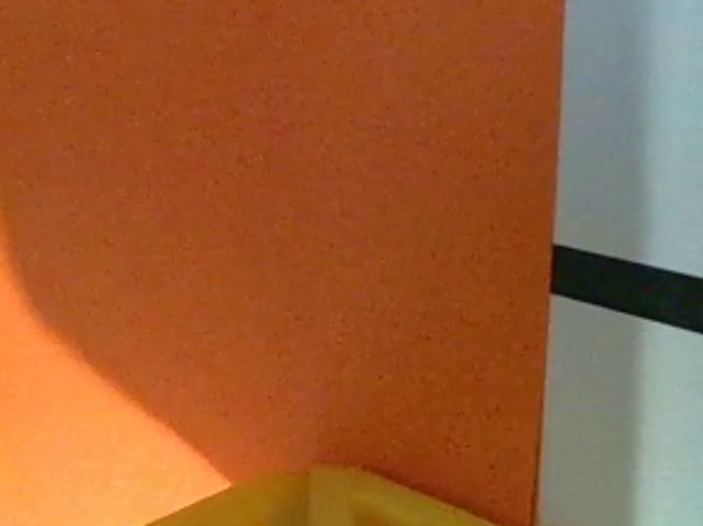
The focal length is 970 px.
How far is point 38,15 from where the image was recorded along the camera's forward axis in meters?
0.12

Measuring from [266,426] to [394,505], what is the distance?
0.02 m

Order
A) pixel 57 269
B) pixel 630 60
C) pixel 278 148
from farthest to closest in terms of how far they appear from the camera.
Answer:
pixel 57 269
pixel 278 148
pixel 630 60

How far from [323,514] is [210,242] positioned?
33 millimetres

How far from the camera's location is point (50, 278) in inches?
4.91

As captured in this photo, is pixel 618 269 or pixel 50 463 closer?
pixel 618 269

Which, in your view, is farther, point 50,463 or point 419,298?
point 50,463

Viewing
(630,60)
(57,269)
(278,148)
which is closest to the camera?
(630,60)

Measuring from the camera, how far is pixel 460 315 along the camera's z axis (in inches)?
3.28

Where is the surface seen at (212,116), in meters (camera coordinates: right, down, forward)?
(-0.014, -0.015, 0.098)

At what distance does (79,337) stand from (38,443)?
0.068 ft

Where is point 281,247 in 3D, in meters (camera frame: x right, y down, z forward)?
(-0.007, -0.002, 0.095)

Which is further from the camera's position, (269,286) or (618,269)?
(269,286)

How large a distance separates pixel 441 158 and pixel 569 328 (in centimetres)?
1.7

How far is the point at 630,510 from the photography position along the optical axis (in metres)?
0.08

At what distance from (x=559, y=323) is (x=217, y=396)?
0.04m

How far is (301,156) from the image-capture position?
0.298ft

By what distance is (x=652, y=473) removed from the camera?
7.5cm

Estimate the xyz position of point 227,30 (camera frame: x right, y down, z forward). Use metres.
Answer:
(-0.012, -0.023, 0.094)

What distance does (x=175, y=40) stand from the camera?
0.329 ft

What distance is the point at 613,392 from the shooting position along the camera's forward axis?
0.250 ft

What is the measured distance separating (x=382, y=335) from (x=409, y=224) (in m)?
0.01

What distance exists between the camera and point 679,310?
2.81 inches
